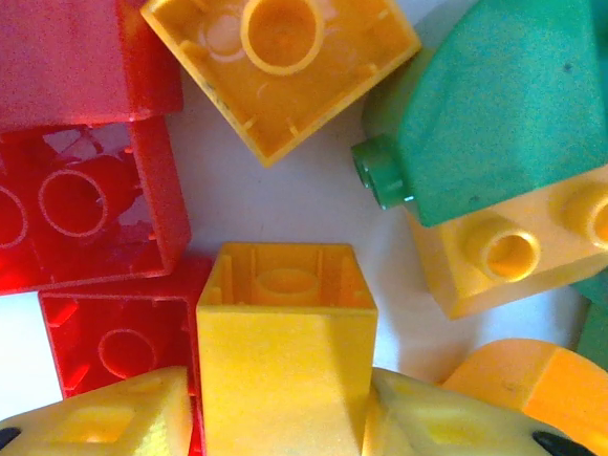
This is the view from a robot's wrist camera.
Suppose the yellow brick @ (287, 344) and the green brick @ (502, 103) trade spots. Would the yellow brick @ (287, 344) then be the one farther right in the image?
yes
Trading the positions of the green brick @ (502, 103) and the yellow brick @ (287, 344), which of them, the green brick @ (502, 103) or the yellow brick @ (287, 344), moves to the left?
the green brick
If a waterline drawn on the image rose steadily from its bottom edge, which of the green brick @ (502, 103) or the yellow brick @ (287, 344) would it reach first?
the yellow brick
